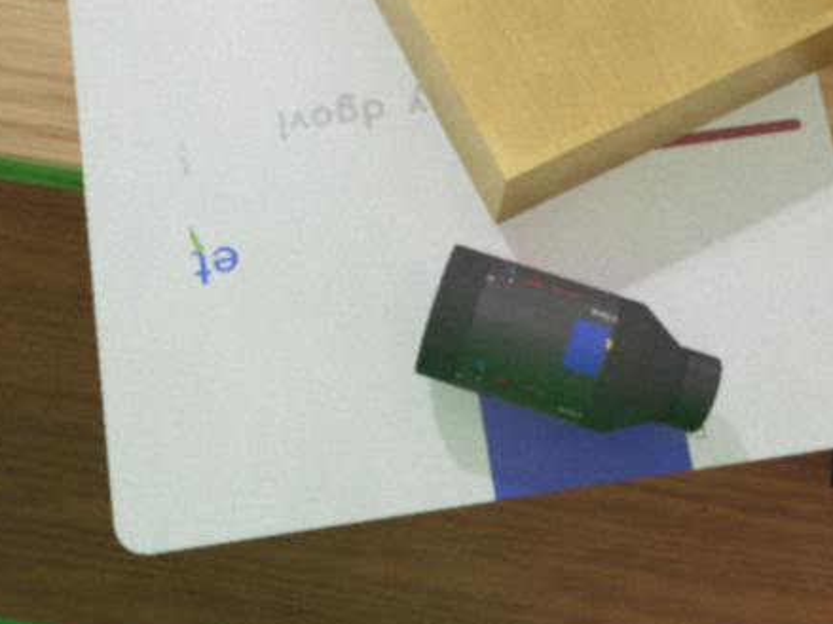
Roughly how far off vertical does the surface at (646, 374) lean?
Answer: approximately 57°
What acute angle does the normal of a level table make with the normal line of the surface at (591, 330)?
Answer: approximately 7°
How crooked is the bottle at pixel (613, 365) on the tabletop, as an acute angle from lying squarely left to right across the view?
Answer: approximately 18°
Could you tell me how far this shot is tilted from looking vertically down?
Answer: approximately 14°
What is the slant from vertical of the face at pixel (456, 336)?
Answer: approximately 61°
